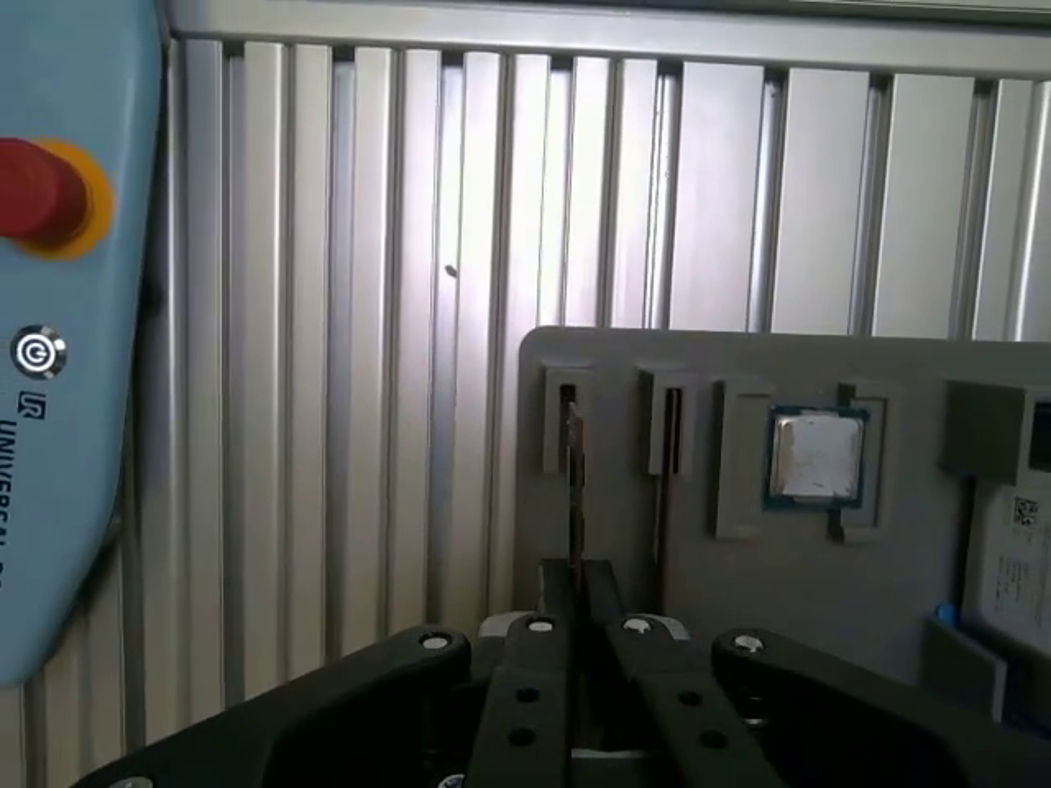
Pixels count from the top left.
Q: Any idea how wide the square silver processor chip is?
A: Roughly 3.3 centimetres.
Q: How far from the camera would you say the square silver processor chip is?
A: Roughly 23.1 centimetres.
